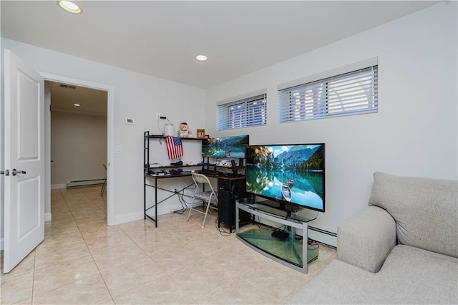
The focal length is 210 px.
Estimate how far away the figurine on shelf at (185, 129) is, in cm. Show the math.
Edge pixels: (184, 122), (184, 137)
Real size: about 29.3 cm
Apparent size = 137 - 122 = 15 px
Depth = focal length * real size / apparent size = 210 * 29.3 / 15 = 410.2 cm
